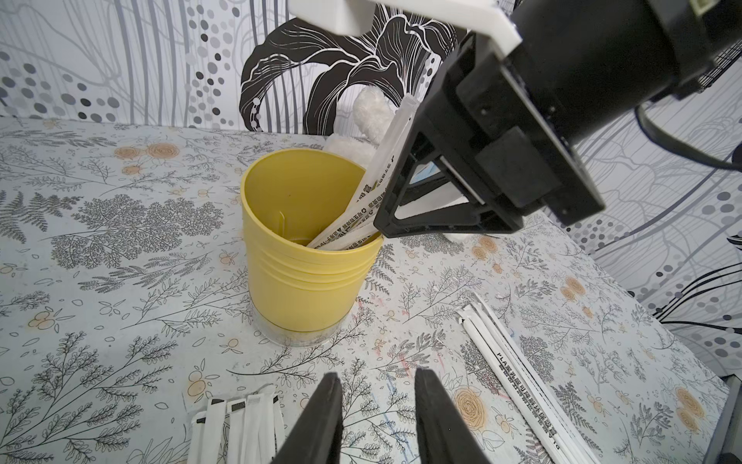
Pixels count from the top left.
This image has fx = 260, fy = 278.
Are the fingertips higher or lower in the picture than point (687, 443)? higher
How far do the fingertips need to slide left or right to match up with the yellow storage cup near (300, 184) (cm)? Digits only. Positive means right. -7.3
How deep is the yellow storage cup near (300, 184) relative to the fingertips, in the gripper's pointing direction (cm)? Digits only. 18.5
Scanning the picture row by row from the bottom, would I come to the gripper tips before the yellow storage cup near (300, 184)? yes
